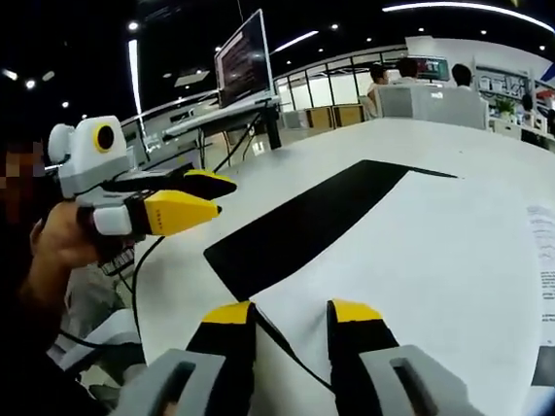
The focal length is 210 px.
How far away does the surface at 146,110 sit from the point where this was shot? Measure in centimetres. Somewhere near 458 cm.
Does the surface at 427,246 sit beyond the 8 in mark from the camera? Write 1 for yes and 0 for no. 0
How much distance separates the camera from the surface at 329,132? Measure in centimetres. Somewhere near 74 cm.
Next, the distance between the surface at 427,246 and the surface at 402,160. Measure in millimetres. It comes to 247 mm.
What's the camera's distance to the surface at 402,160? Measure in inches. 13 in.
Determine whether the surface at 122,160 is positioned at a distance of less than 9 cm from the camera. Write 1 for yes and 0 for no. 0
